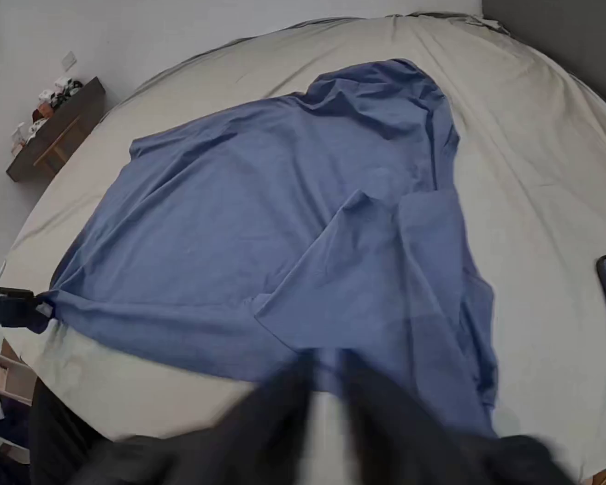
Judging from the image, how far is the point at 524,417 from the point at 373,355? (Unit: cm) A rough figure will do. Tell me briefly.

Straight line: 13 cm.

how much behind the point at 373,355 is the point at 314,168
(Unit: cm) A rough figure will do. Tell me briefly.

About 15 cm further away.

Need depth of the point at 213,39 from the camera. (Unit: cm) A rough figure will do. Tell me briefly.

Looks like 107 cm.

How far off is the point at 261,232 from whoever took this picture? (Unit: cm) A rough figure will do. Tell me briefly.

28 cm from the camera.

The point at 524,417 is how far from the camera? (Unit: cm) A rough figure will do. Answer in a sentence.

It's about 12 cm away.

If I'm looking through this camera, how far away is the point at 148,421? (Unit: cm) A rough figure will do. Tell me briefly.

19 cm or so.

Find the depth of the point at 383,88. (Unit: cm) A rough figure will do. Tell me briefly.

35 cm from the camera.

